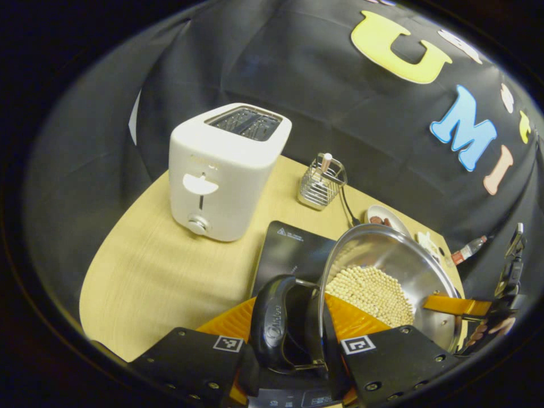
<question>Find the distance between point (337, 320) and the camera. [m] A rough figure will do.</question>
<answer>Approximately 0.08 metres.</answer>
<question>Point (191, 221) and point (390, 140): distance? [m] A rough figure will do.</question>
<answer>Approximately 0.60 metres.</answer>
<question>What's the distance from my viewpoint to point (390, 140)? [m] A rough figure will do.</question>
<answer>Approximately 0.46 metres.</answer>
<question>For my depth test, please say which of point (332, 92) and point (228, 196) is the farther object.</question>
<answer>Point (332, 92).</answer>
<question>How far away does point (330, 219) sit from the point where this was shot? [m] A rough figure will do.</question>
<answer>Approximately 0.41 metres.</answer>
<question>camera to point (191, 221) distance pls
[m] A rough figure will do.</question>
<answer>Approximately 0.23 metres.</answer>
